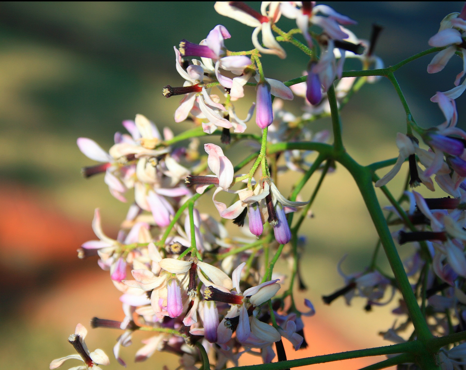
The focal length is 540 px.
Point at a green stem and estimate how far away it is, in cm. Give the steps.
Position in the image: (386, 242)
Endpoints: (345, 153), (426, 339)
Size in the image = √((426 − 345)² + (339 − 153)²) = 203 px
Real size ≈ 4.6 cm
Distance = focal length × real size ÷ size in the image = 540 × 4.6 ÷ 203 = 12.2 cm
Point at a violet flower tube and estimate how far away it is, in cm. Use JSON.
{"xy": [263, 105], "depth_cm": 10.8}
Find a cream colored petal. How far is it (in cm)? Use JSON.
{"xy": [175, 265], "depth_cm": 11.4}
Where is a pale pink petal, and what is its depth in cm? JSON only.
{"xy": [333, 14], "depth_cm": 9.5}
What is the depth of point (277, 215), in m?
0.112
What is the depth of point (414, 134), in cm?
11.1
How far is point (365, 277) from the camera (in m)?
0.152
